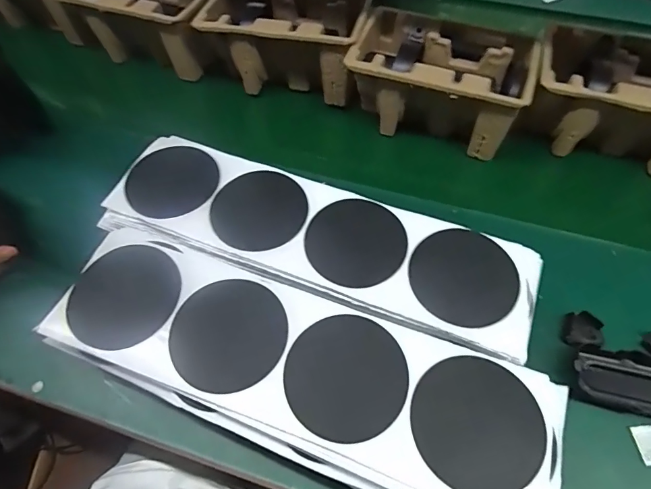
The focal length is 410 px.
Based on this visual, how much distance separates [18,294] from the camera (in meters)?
0.451

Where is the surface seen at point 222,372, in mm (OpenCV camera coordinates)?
(-80, 100, 322)

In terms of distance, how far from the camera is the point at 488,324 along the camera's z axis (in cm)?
34.2

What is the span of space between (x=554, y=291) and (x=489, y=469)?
227mm

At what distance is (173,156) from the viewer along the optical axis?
0.453 meters

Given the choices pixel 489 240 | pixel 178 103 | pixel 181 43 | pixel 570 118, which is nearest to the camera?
pixel 489 240

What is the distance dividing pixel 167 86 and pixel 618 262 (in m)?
0.699

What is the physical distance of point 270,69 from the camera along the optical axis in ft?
2.009

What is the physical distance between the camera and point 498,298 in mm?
351

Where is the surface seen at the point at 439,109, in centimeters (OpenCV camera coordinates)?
(16.4, -19.5, 59.2)

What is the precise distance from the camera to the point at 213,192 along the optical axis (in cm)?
41.8

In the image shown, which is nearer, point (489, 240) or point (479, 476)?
point (479, 476)

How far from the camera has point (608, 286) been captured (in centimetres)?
44.8

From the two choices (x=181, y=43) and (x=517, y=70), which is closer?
(x=517, y=70)

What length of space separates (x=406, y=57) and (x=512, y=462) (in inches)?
17.96

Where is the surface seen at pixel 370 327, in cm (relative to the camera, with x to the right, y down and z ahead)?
(3.7, 6.8, 33.3)

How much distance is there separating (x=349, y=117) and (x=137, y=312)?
1.413 feet

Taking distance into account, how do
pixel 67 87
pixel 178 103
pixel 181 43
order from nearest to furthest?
pixel 181 43
pixel 178 103
pixel 67 87

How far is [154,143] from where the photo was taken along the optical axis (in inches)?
17.97

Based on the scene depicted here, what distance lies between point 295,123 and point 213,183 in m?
0.284

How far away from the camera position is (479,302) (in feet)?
1.154

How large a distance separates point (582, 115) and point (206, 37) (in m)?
0.500

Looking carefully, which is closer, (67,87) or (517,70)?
(517,70)
